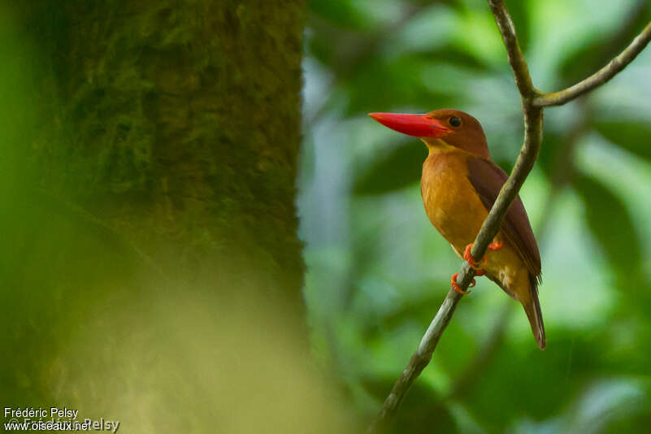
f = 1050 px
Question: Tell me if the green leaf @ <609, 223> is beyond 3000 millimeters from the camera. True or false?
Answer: False.

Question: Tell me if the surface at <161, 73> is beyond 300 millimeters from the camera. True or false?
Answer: True.

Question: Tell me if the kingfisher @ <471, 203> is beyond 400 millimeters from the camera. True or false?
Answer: True.

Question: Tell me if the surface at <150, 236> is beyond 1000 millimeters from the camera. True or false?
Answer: False.

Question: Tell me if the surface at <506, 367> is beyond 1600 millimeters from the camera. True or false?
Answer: False.

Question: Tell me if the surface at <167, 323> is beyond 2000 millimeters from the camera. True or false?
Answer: False.

